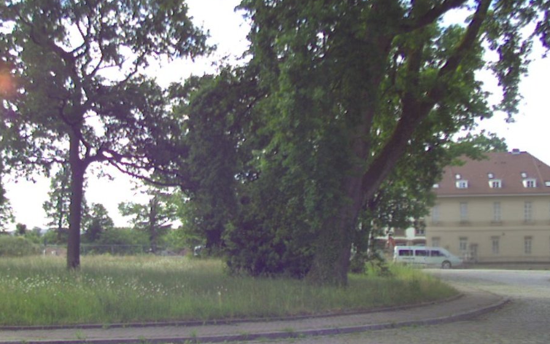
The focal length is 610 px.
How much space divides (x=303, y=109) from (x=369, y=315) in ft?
16.7

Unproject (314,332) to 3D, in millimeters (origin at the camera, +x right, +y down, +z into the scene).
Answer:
(736, 2968, 11846)

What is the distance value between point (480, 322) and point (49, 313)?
967cm

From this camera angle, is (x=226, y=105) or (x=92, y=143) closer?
(x=226, y=105)

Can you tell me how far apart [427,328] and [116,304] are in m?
6.49

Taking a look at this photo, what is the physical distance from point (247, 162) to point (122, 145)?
13.1 m

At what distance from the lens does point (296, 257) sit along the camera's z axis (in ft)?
87.8

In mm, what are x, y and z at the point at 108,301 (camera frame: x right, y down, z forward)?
(-3270, 2480, 11704)

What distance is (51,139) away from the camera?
20.0 meters

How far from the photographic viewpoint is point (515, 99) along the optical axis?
27508 mm

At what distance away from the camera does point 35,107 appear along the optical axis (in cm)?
2246

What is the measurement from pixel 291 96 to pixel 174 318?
497cm

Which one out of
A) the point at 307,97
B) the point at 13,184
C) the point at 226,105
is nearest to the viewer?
the point at 307,97

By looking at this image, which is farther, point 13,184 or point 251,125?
point 13,184

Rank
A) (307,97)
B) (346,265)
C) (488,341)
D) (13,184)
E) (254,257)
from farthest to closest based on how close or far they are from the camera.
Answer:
1. (13,184)
2. (254,257)
3. (346,265)
4. (307,97)
5. (488,341)

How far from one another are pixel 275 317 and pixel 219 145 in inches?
287

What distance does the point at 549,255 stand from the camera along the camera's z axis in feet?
218

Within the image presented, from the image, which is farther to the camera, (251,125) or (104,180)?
(104,180)

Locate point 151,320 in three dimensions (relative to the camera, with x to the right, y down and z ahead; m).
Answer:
(-2.38, 2.81, 11.58)

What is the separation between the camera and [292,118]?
42.5 feet

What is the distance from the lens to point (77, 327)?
10729mm

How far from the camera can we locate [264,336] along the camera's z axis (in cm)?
1106

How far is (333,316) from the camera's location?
555 inches
